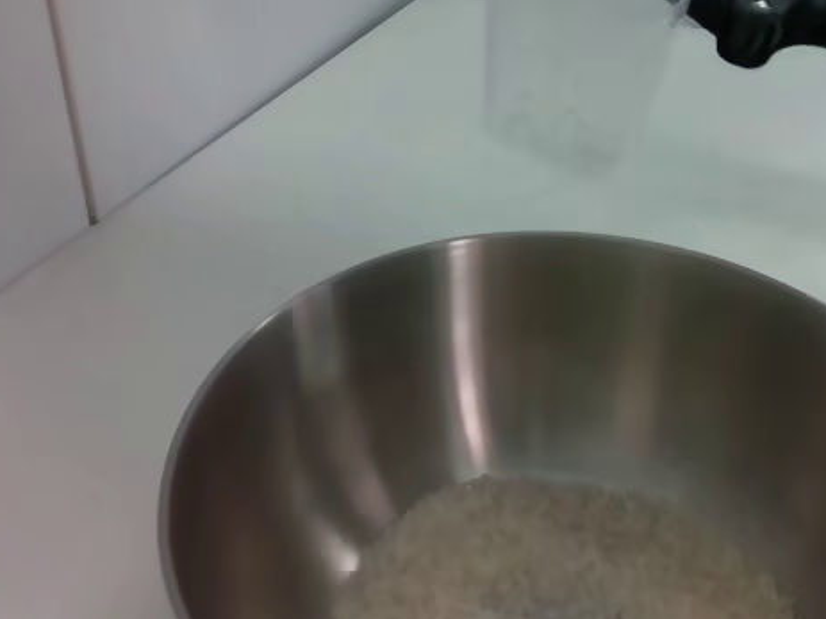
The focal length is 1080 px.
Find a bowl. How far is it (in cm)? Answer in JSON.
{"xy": [482, 363], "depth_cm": 40.1}
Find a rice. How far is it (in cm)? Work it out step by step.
Position in the image: (571, 557)
Endpoints: (368, 553), (741, 553)
Apparent size = 741 - 368 = 373 px
Actual size: about 12.5 cm
Distance = focal length * actual size / apparent size = 1080 * 12.5 / 373 = 36.2 cm
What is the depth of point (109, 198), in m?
0.563
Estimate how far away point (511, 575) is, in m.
0.367
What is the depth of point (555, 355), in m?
0.403
